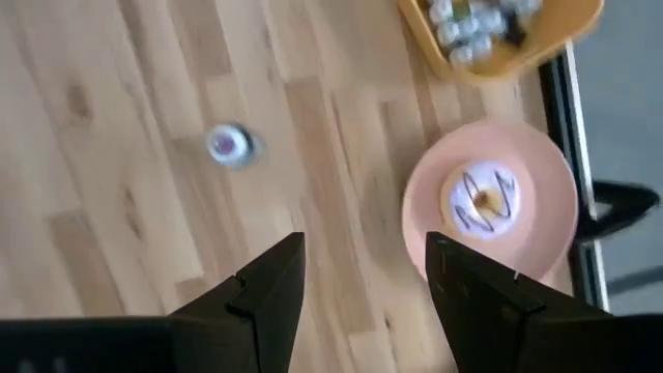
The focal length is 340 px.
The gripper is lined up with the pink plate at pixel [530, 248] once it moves 204 mm to the right and 137 mm down.
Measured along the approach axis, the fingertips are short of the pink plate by 226 mm.
